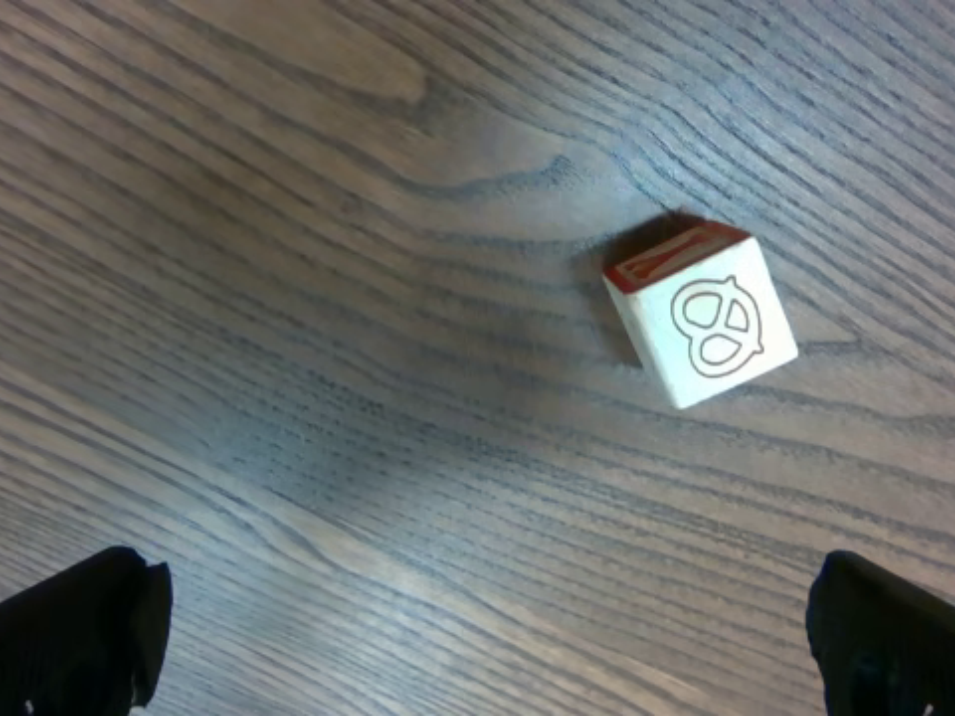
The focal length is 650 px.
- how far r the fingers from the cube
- 81 millimeters
